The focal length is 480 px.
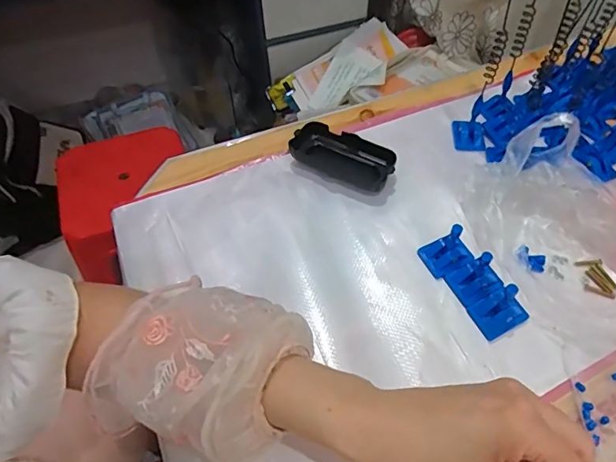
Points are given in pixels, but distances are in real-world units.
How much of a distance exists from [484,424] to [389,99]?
1.394 ft

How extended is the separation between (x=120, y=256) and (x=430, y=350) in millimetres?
289

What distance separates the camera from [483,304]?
0.404 m

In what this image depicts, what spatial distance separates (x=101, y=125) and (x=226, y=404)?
1.531 metres

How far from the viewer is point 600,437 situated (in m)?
0.340

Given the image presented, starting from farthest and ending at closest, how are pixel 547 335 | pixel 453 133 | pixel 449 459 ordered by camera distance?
pixel 453 133 > pixel 547 335 > pixel 449 459

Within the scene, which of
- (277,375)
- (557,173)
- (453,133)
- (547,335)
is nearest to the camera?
(277,375)

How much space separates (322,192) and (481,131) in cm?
20.1

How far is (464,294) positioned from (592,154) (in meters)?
0.238

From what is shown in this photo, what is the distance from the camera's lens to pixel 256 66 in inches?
62.50

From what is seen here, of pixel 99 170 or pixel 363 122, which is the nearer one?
pixel 363 122

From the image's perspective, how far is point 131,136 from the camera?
115.9 cm

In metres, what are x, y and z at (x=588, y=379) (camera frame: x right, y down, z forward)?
(0.226, 0.119, 0.368)

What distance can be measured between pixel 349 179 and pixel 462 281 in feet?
0.535

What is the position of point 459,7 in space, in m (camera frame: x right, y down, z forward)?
(0.370, -0.544, 1.093)

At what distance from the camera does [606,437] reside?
340mm

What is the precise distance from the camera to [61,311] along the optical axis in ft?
1.035

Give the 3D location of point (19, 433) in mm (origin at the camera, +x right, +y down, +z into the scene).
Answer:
(-169, 119, 312)

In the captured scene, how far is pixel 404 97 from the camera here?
59.2 cm

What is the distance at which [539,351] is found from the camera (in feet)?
1.268

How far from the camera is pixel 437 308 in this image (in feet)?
1.375

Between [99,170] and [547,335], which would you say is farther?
[99,170]

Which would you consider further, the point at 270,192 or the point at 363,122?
the point at 363,122
